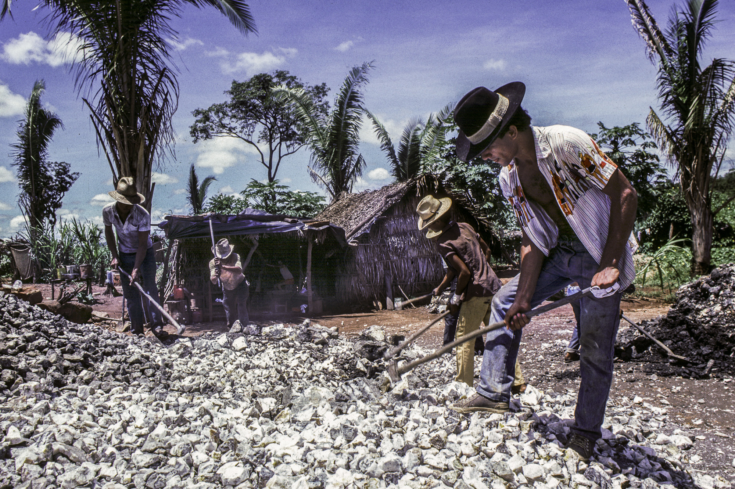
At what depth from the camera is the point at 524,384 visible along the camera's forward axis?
11.2 feet

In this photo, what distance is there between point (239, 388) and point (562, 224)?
8.14ft

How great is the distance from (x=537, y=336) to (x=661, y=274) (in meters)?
5.14

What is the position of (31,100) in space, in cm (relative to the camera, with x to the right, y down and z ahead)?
(-1287, -554, 1677)

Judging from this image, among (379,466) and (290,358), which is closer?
(379,466)

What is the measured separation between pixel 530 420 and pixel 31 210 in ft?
65.6

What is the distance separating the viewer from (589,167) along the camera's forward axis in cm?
200

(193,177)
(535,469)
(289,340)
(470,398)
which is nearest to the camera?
(535,469)

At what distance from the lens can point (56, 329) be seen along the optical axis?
434 cm

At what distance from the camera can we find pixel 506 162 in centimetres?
228

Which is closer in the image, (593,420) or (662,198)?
(593,420)

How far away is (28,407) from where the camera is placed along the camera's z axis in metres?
2.67

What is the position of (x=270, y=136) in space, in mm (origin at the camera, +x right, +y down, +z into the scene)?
(-5110, -5721, 23078)

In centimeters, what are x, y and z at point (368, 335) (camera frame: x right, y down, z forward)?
(1, 99, 471)

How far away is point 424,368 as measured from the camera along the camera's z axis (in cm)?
420

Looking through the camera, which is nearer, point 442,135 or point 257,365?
point 257,365

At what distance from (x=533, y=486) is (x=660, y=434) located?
124cm

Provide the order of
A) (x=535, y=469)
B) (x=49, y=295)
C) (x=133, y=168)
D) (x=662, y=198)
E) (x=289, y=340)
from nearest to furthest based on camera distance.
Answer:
(x=535, y=469) < (x=289, y=340) < (x=133, y=168) < (x=49, y=295) < (x=662, y=198)

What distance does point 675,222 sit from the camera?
16.1m

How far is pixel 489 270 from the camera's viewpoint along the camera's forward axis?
380 cm

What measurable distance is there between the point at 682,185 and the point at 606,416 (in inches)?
410

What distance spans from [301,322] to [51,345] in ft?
18.0

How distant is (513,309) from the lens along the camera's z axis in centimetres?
223
